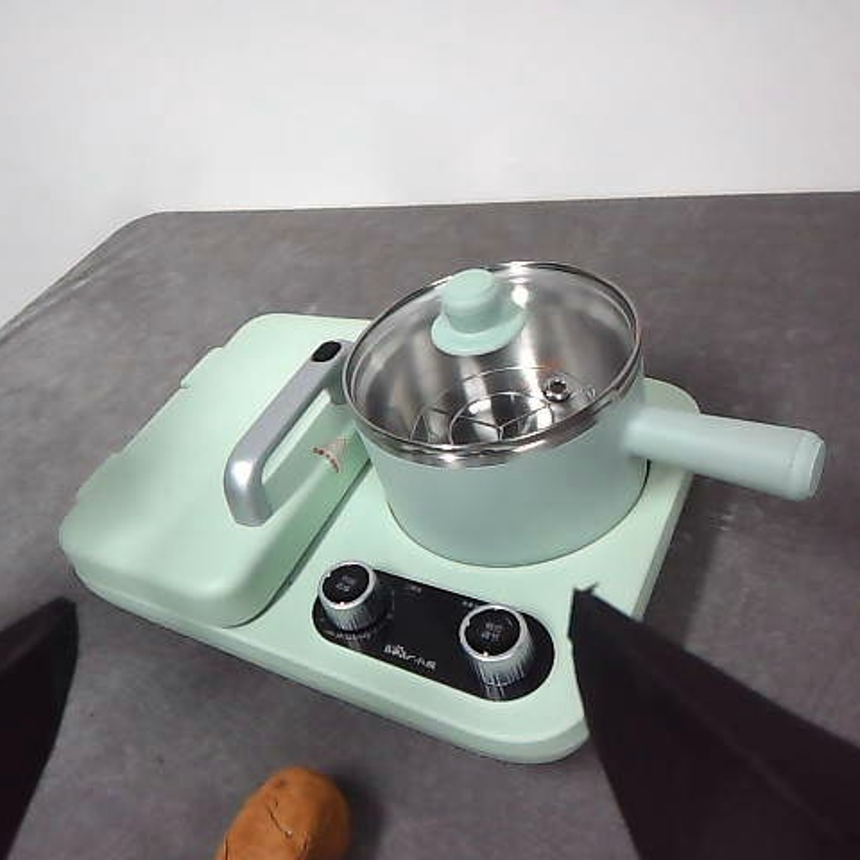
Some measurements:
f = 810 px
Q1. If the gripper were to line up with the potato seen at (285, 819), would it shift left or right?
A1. Hmm, left.

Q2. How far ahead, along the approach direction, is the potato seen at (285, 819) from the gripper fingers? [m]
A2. Roughly 0.186 m.

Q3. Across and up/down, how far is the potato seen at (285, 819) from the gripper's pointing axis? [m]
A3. It's 0.018 m left and 0.239 m down in the gripper's frame.

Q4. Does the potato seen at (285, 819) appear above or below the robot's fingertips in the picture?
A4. In the picture, the potato seen at (285, 819) is below the robot's fingertips.

